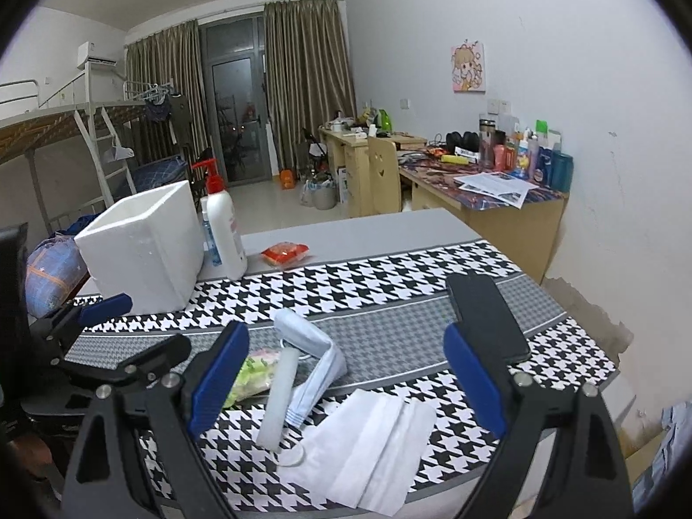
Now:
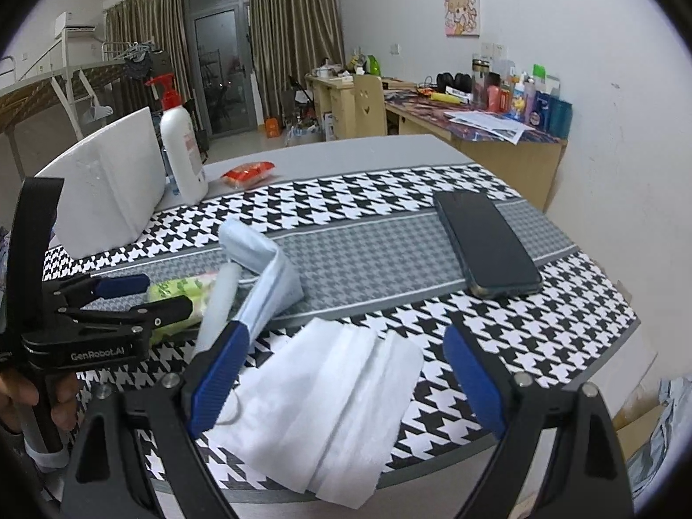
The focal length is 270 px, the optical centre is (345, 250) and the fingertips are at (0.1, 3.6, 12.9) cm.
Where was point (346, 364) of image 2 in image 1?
[382, 422]
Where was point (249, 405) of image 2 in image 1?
[311, 452]
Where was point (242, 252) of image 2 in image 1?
[298, 339]
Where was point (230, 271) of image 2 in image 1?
[291, 355]
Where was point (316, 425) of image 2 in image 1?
[363, 463]
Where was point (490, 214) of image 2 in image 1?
[491, 295]
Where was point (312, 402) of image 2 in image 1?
[359, 448]
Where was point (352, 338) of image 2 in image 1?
[386, 403]
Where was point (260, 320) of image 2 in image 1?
[318, 393]
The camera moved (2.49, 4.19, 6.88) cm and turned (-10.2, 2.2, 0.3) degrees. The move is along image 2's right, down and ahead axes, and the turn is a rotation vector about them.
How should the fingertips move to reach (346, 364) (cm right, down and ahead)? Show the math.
Match in image 1: (382, 422)
Lens distortion: too large to triangulate
Depth ≈ 15.6 cm
Right of the camera ≈ 0.1 cm
Down from the camera ≈ 7.1 cm
From the fingertips = (right, down, depth) - fingertips = (0.1, 7.1, 15.6) - (0.1, 3.6, 12.9) = (0.0, 3.5, 2.7) cm
Between the fingers? no
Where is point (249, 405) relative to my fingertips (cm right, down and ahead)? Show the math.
Match in image 1: (311, 452)
Lens distortion: too large to triangulate
Depth ≈ 14.3 cm
Right of the camera ≈ -6.1 cm
Down from the camera ≈ 9.9 cm
From the fingertips = (right, down, depth) - fingertips = (-6.1, 9.9, 14.3) - (0.1, 3.6, 12.9) = (-6.2, 6.3, 1.4) cm
Between the fingers? no
